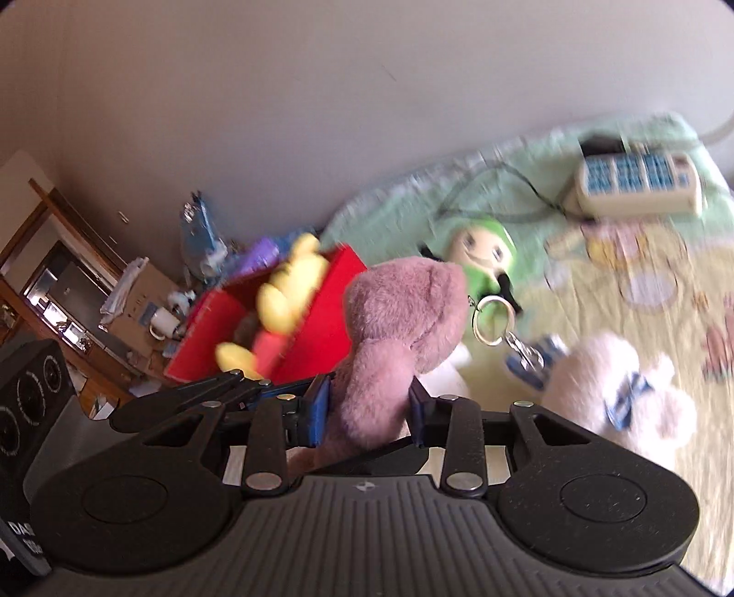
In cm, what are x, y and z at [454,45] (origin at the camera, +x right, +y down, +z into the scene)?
(15.0, -43.3, 45.6)

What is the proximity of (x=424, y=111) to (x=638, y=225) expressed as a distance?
1.490 ft

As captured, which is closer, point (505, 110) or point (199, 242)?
point (505, 110)

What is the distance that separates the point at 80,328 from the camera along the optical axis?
2.964 metres

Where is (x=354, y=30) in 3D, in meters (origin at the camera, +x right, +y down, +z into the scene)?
(-0.023, -0.497, 0.492)

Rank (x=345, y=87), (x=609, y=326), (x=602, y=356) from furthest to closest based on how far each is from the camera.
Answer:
(x=345, y=87) > (x=609, y=326) > (x=602, y=356)

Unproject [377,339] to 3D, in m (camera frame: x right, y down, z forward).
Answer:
(0.004, 0.017, 0.139)

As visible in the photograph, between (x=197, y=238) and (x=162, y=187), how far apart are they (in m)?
0.309

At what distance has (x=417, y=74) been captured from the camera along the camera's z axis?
0.530 metres

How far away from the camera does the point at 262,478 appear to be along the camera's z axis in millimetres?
56

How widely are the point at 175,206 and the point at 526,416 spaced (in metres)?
1.490

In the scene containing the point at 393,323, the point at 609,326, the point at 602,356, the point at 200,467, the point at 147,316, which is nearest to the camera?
the point at 200,467

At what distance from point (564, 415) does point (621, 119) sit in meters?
0.528

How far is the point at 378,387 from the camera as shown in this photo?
12.2cm

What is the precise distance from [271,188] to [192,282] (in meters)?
0.506

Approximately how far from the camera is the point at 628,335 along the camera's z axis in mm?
238

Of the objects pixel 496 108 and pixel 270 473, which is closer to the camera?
pixel 270 473

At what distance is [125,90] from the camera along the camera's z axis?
2.572 feet

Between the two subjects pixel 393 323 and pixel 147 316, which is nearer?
pixel 393 323

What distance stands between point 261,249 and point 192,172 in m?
0.484

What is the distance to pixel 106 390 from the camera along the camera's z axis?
2063mm

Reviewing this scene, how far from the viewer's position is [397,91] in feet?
1.886

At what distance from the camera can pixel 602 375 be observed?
177mm
